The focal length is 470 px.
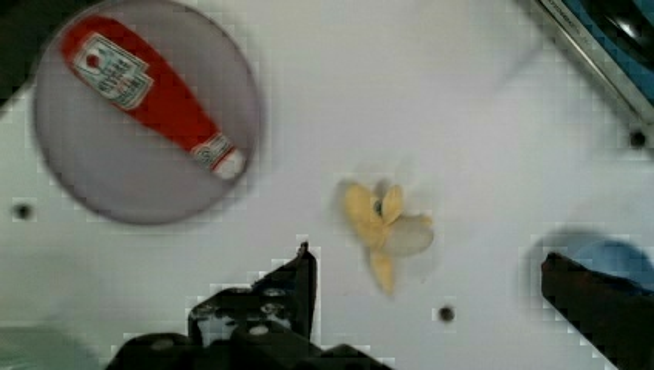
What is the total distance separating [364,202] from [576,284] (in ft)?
1.194

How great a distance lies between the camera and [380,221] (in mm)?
509

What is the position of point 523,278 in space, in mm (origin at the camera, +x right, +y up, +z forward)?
(205, -107, 517)

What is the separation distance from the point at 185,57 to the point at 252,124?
0.090m

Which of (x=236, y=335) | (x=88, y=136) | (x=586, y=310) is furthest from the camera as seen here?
(x=88, y=136)

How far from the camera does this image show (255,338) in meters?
0.097

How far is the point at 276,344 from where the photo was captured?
9.5 cm

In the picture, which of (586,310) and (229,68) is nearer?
(586,310)

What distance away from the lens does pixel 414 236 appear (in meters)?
0.512

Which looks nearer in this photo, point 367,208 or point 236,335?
point 236,335

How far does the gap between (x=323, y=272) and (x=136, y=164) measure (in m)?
0.221

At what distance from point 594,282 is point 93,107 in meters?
0.465

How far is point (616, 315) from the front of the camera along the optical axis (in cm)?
13.0

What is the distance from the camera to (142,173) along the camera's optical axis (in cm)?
47.9

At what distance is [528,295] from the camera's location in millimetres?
516

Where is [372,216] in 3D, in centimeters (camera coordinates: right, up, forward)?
(4.1, -3.9, 51.0)

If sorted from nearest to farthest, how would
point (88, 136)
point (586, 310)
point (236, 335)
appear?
point (236, 335), point (586, 310), point (88, 136)

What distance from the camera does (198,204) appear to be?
1.624 feet

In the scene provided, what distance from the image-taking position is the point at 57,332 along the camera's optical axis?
49.0 centimetres

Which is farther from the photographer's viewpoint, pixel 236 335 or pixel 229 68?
pixel 229 68

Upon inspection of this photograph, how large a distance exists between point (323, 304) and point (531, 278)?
0.745ft

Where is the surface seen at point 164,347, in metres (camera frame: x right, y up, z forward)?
(-0.033, -0.033, 0.093)
